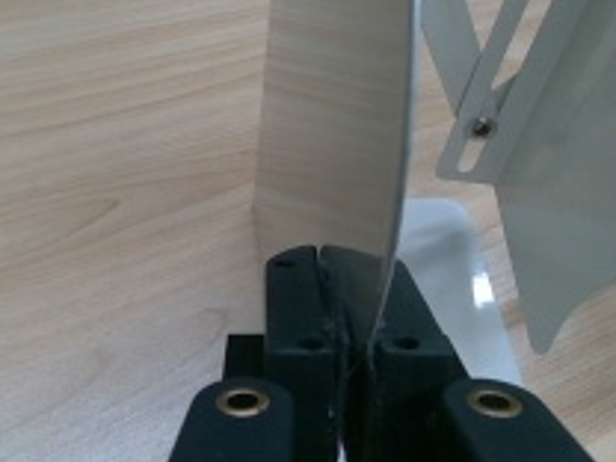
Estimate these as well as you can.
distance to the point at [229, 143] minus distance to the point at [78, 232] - 4.0 cm
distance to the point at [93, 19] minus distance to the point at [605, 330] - 7.6 cm
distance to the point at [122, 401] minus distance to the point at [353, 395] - 10.7 cm
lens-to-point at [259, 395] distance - 7.4 cm
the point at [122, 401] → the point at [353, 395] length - 12.8 cm
